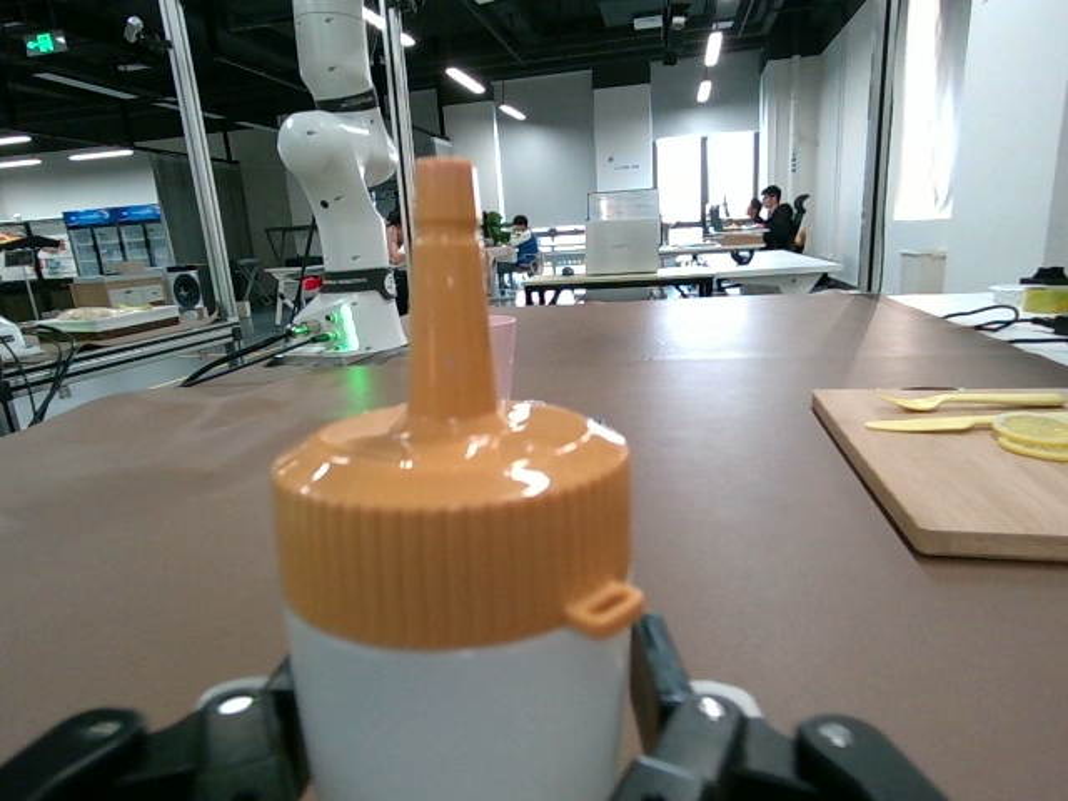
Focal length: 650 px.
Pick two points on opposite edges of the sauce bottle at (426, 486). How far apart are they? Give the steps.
True size ≈ 5.5 cm
Opposite edges: (274, 502), (630, 467)
Apparent size = √((630 - 274)² + (502 - 467)²) = 358 px
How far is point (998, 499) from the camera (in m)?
0.389
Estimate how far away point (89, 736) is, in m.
0.100
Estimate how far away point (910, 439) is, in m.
0.503
